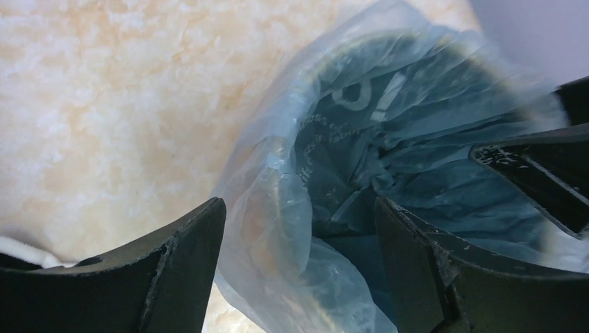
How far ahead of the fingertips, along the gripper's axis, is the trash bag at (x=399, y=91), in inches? 5.2 in more.
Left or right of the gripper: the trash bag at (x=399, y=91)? For the trash bag at (x=399, y=91), it's right.
